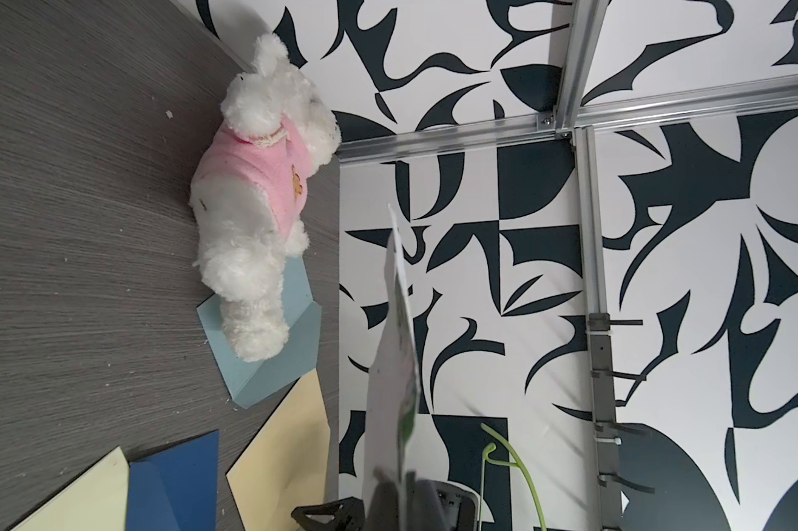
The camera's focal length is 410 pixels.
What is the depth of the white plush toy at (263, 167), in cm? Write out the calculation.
Actual size ≈ 27.2 cm
Edge pixels: (222, 323), (291, 64)
Size in the image = √((291 - 222)² + (323 - 64)²) = 268 px
Depth = focal length · actual size / size in the image = 410 · 27.2 / 268 = 41.6 cm
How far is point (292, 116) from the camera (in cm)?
42.7
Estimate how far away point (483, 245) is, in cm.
75.1
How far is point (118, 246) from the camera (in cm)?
33.2
